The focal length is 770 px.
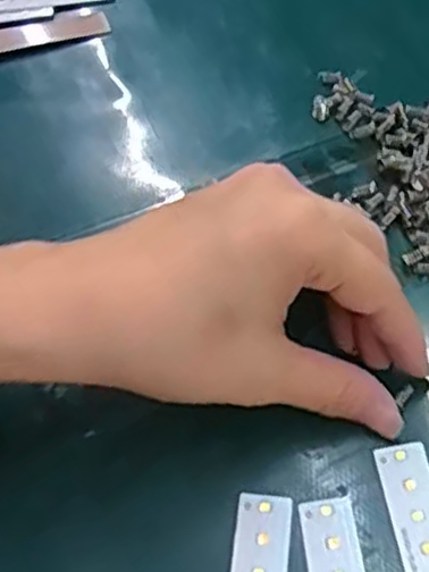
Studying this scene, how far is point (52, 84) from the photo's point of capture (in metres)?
0.377

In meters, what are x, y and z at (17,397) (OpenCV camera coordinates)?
(-0.070, 0.039, 0.289)

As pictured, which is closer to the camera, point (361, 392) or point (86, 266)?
point (86, 266)

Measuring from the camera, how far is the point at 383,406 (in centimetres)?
26.4

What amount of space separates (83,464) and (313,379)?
0.274 feet

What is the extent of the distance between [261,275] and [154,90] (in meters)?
0.179

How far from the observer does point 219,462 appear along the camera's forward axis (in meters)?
0.268

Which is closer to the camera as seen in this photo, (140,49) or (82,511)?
(82,511)

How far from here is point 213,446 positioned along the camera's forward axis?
271 mm

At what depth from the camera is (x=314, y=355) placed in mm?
255

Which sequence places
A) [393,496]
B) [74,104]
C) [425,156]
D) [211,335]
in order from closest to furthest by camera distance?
1. [211,335]
2. [393,496]
3. [425,156]
4. [74,104]

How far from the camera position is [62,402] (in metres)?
0.285

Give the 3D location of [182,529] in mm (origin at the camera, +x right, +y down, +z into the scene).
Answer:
(-10, 77, 259)

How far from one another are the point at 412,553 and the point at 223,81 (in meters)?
0.227

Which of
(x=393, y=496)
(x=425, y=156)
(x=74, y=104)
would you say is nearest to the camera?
(x=393, y=496)

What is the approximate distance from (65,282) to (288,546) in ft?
0.354

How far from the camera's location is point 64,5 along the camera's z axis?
16.03 inches

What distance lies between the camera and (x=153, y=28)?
0.397 metres

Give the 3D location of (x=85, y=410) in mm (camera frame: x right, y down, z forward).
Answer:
(-45, 43, 282)

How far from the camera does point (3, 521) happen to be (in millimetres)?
266

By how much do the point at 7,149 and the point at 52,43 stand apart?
68mm

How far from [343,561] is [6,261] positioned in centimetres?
13.9

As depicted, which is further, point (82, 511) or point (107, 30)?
point (107, 30)
